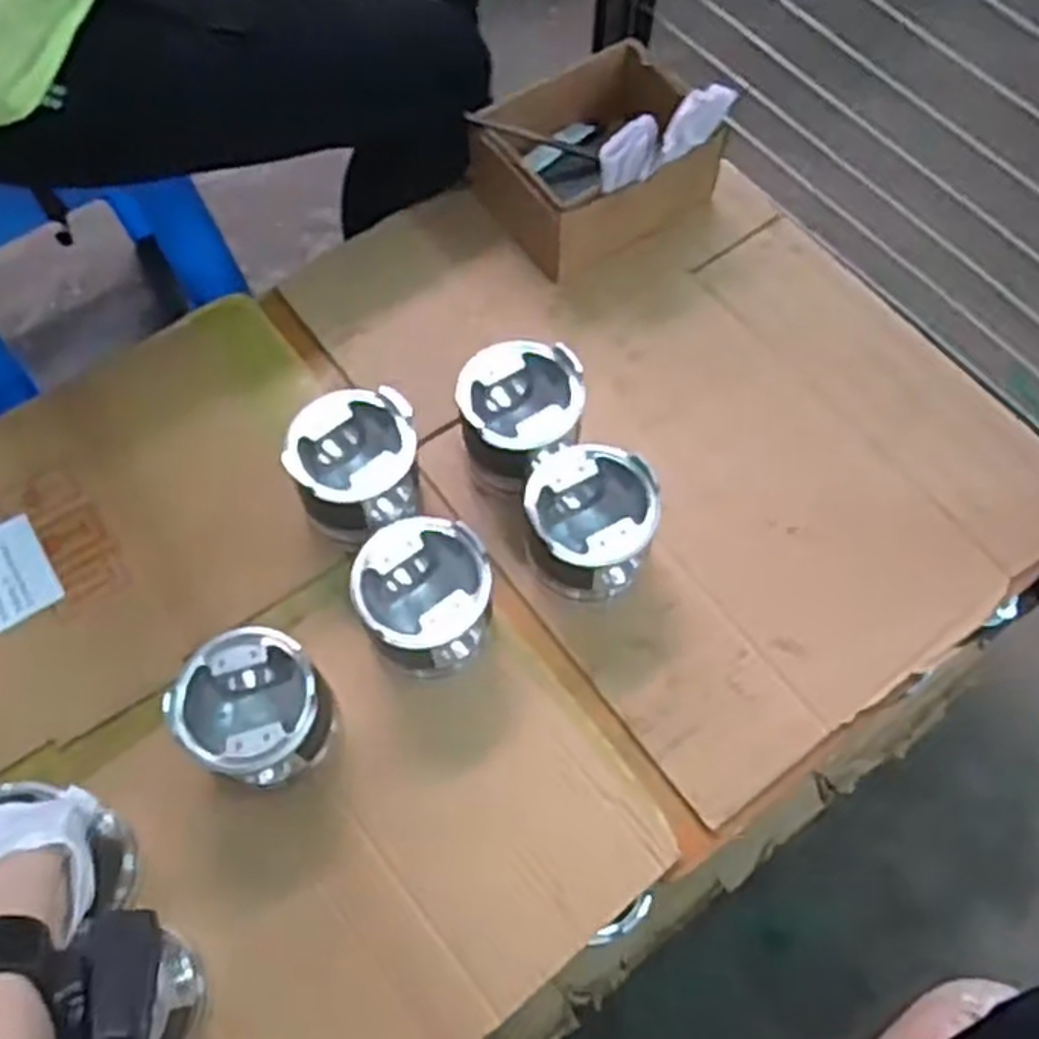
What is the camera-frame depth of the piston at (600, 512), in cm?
75.0
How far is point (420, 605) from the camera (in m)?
0.673
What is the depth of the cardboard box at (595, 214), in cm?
92.3
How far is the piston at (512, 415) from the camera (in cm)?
79.5
